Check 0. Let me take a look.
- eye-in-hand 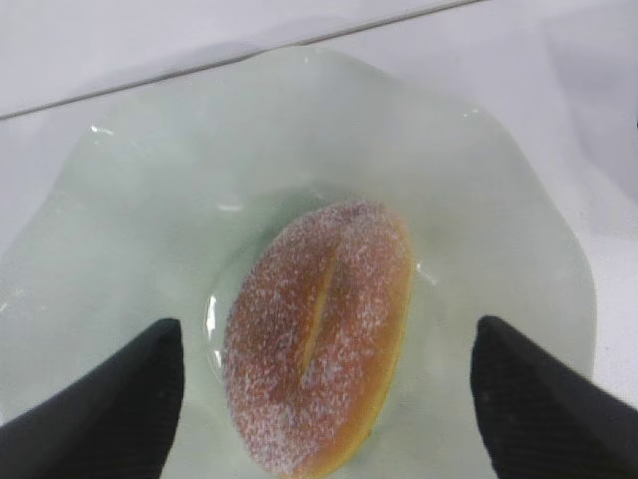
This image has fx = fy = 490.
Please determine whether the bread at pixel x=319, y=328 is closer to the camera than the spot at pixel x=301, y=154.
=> Yes.
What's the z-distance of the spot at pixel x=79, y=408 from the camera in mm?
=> 79 mm or so.
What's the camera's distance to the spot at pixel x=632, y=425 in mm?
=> That's 74 mm.
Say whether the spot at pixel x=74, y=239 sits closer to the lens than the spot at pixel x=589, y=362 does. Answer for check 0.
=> Yes.
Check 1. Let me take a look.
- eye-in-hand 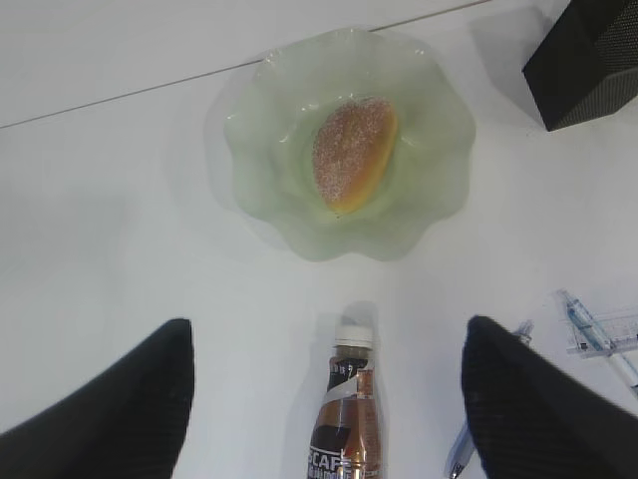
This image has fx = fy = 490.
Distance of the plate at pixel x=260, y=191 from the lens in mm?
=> 439 mm.
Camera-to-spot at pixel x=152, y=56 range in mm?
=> Close to 511 mm.
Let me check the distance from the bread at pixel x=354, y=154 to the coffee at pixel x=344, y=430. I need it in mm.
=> It comes to 220 mm.
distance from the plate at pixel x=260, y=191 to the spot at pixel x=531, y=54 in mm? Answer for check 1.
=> It's about 312 mm.
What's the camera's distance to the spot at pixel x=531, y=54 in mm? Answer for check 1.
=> The camera is 505 mm from the spot at pixel x=531, y=54.
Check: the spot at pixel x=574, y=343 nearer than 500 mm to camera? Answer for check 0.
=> Yes.
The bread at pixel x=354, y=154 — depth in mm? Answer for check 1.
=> Maybe 413 mm.
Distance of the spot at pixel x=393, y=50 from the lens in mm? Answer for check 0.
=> Around 242 mm.
